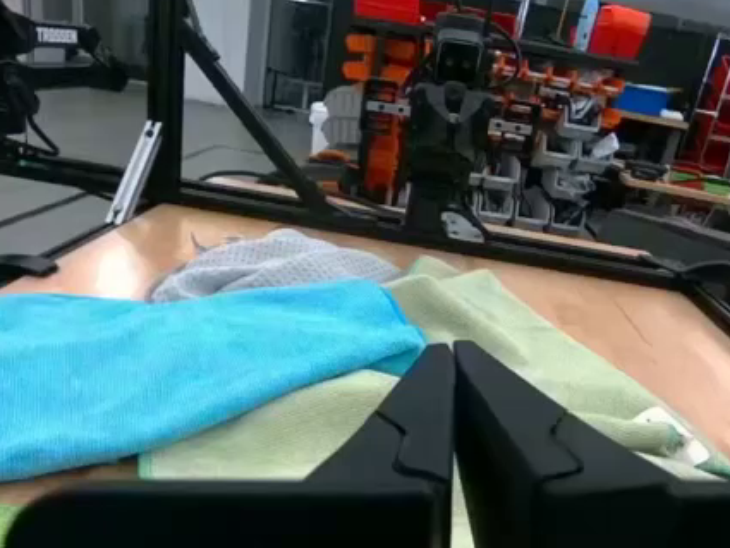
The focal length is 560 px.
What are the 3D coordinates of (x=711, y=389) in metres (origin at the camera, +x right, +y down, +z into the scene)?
(0.318, 0.106, 0.491)

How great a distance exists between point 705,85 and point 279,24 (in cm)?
369.2

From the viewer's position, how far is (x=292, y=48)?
523.3 cm

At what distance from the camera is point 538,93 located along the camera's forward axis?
222.0 cm

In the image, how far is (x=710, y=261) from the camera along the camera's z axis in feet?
2.362

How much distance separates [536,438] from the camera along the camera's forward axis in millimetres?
66

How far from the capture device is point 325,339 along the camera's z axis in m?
0.366

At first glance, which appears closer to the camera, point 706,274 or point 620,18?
point 706,274

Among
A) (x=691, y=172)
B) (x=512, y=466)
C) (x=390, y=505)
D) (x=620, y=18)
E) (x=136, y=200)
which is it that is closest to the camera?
(x=390, y=505)

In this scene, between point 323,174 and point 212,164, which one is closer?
point 323,174

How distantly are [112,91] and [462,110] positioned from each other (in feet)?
2.299

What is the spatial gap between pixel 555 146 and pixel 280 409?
2.218m

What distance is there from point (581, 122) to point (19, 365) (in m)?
2.265

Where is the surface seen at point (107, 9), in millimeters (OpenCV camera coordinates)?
(-2420, -2491, 5309)

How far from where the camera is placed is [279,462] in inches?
12.26

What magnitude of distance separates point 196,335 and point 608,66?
7.283 feet

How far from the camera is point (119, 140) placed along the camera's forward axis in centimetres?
418.5

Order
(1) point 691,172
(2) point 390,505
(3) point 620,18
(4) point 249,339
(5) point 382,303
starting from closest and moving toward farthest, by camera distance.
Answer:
(2) point 390,505 → (4) point 249,339 → (5) point 382,303 → (3) point 620,18 → (1) point 691,172

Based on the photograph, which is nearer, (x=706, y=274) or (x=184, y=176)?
(x=706, y=274)

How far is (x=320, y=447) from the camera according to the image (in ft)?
1.034

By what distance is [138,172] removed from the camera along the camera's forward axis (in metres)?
0.698

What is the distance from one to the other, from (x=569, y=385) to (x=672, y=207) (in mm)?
2245

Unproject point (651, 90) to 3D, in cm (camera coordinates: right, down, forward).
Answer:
(206.7, -132.2, 387.4)
